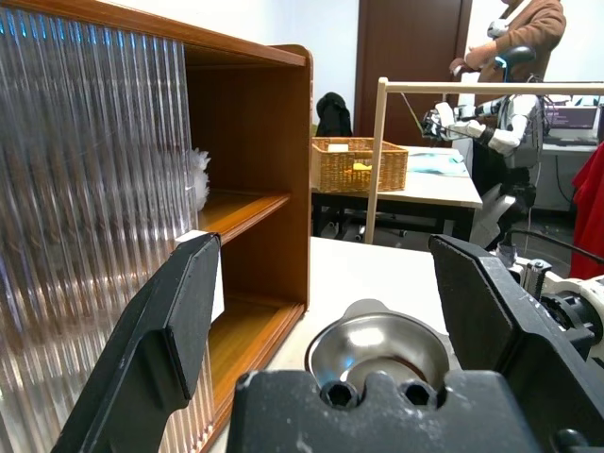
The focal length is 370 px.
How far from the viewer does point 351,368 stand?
399 mm

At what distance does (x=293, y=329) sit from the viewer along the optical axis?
0.48 metres

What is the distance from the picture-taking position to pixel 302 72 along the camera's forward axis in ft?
1.41

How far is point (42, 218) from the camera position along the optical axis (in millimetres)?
162

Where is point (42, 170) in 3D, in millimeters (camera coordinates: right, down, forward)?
(-113, -26, 160)

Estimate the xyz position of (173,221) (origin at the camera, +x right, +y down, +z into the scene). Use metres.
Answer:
(-0.082, -0.005, 0.237)

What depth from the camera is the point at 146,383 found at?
0.07m

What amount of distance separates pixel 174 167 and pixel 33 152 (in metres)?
0.08

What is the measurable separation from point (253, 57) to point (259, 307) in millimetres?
324

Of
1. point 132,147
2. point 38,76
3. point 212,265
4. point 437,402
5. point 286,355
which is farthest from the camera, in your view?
point 286,355

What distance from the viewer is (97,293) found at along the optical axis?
0.19m

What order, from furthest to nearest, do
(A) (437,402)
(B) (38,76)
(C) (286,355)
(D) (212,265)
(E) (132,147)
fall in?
1. (C) (286,355)
2. (E) (132,147)
3. (B) (38,76)
4. (D) (212,265)
5. (A) (437,402)

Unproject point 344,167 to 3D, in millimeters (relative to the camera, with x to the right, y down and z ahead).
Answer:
(122, -176, 1063)

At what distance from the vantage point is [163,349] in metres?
0.07

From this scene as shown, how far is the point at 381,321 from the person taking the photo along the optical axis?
0.42 metres

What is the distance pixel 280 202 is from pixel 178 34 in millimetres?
246

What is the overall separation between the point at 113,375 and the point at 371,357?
384mm

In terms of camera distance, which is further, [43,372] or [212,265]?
[43,372]

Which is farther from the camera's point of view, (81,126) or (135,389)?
(81,126)

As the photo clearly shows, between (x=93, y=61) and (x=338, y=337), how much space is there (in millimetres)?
340

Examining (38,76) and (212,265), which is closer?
(212,265)

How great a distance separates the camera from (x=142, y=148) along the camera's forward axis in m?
0.21

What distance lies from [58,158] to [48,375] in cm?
10.1
